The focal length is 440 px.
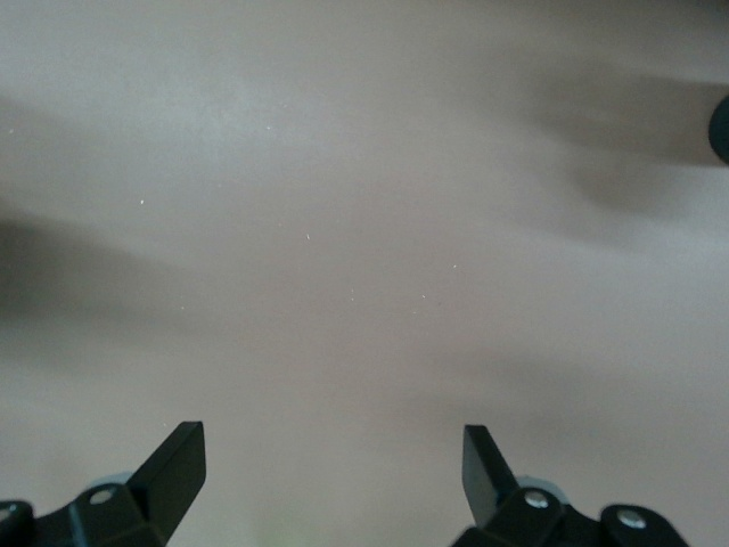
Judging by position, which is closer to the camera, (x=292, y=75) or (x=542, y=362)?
(x=292, y=75)

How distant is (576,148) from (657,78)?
12.3 centimetres

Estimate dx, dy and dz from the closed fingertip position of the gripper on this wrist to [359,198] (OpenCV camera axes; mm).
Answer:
(1, -156, 395)

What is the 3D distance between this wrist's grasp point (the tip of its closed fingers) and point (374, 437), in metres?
0.47

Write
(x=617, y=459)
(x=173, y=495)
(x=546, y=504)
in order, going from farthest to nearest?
(x=617, y=459)
(x=173, y=495)
(x=546, y=504)

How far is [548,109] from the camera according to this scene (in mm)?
536

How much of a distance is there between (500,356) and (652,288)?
0.21 metres

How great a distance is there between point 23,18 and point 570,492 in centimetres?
93.9

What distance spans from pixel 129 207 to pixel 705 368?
78.5cm

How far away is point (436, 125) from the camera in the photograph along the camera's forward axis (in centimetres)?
54.3

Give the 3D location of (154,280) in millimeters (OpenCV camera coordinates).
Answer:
(-283, 7, 583)

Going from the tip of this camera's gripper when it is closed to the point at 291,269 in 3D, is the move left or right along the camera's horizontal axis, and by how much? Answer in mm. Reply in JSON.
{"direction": "left", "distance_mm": 88}

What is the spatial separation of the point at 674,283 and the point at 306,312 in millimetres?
477

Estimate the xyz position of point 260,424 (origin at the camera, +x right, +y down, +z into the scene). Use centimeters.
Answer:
(-14.8, 20.6, 60.8)

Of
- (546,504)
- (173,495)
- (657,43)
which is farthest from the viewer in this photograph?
(657,43)

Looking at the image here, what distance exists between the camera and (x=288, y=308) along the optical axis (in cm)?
58.3

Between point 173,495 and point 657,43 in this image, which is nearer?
point 173,495

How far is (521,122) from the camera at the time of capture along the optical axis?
0.54 metres

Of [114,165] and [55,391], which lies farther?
[55,391]

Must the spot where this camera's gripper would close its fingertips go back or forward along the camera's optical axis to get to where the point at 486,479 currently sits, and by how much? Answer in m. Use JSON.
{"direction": "back", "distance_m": 0.045}

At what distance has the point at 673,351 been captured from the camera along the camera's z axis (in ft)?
1.88

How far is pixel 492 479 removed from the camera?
11.5 centimetres

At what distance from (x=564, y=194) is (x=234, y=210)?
1.374 feet

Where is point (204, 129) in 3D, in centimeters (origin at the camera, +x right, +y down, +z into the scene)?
(-20.5, -18.4, 55.3)

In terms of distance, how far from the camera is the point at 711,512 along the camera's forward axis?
603mm

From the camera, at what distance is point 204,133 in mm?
553

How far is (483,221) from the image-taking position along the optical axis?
55.8cm
